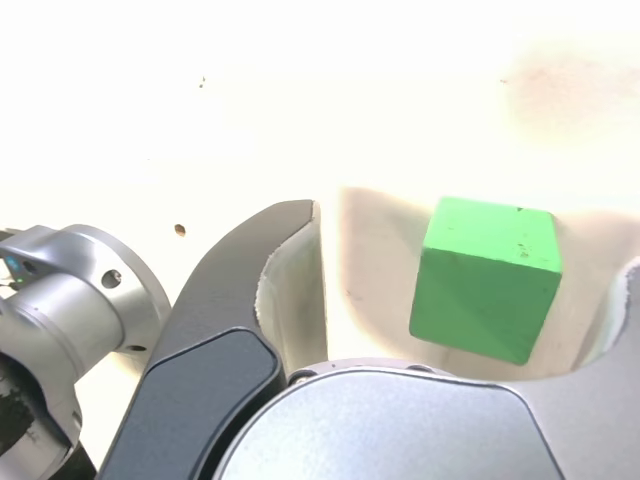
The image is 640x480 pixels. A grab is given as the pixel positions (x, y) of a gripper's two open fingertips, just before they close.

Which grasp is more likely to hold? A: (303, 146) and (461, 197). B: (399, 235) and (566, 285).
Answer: B

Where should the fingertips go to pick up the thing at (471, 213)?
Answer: [[400, 243], [569, 277]]

